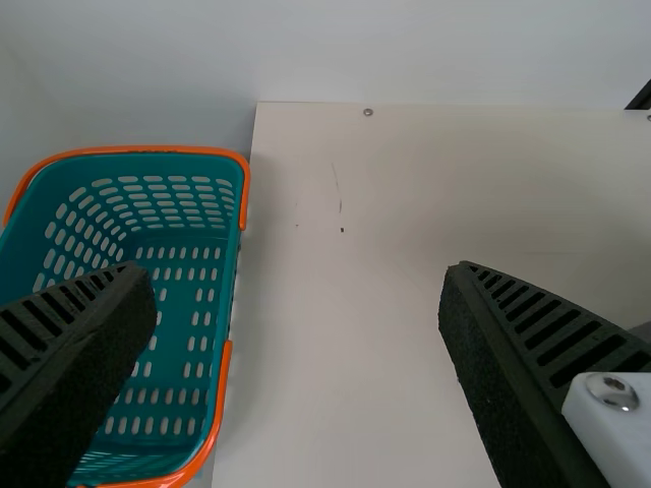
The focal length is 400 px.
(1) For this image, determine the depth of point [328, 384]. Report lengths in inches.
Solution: 16.5 in.
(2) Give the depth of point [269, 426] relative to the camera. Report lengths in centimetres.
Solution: 39.9 cm.
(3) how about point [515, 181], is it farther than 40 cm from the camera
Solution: Yes.
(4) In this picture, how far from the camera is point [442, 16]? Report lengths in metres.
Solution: 0.495 m.
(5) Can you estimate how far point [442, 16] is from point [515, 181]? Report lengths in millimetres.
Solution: 237 mm.
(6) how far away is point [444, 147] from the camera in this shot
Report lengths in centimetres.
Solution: 57.5 cm.
